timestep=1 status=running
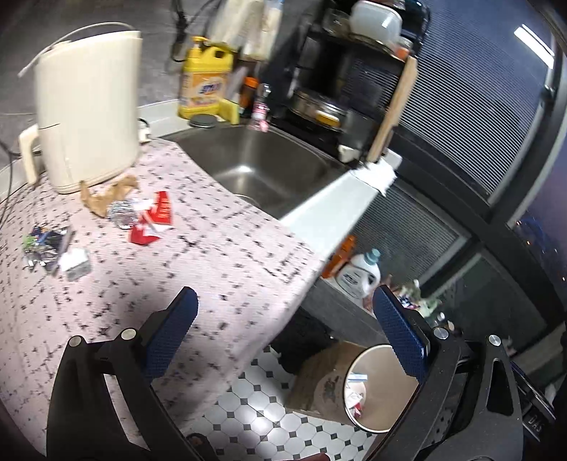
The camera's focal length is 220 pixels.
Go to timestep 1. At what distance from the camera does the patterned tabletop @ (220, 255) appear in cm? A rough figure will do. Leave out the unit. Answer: 27
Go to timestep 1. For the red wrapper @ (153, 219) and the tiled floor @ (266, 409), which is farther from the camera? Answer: tiled floor
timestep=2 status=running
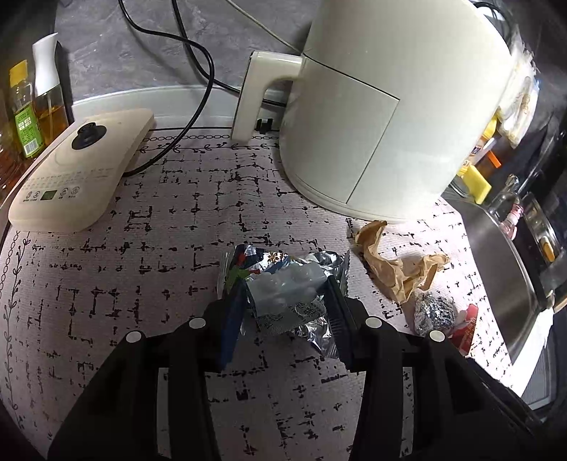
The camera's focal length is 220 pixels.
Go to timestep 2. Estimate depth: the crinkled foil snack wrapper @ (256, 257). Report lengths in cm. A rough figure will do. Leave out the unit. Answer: 15
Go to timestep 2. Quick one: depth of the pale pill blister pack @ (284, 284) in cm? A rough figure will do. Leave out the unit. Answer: 11
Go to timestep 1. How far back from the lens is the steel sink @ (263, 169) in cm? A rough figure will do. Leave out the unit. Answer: 66
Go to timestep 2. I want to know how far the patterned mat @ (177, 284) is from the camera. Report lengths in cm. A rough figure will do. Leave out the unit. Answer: 15
